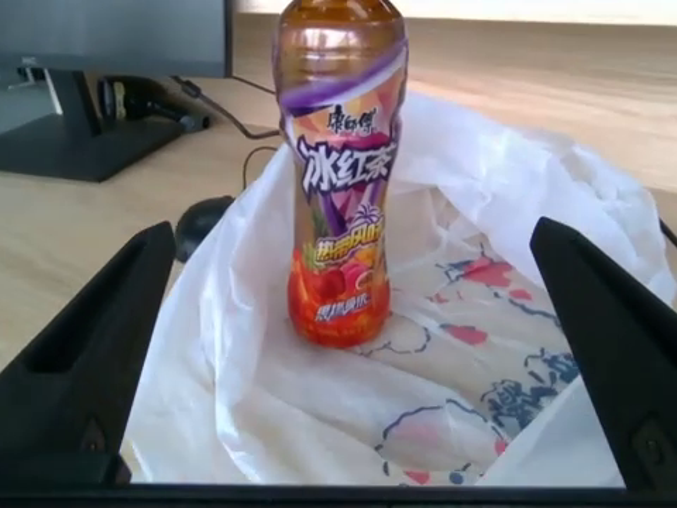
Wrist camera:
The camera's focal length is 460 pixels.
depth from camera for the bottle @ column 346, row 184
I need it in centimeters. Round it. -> Depth: 22 centimeters.
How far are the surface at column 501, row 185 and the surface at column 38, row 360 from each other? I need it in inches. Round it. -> I get 14 inches.
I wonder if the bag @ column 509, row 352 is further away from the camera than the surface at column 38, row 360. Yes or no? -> yes
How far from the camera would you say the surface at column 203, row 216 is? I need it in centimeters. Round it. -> Its depth is about 37 centimeters.
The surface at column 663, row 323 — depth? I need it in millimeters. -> The surface at column 663, row 323 sits about 84 millimeters away.
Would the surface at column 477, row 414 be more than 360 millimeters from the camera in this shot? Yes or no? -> no
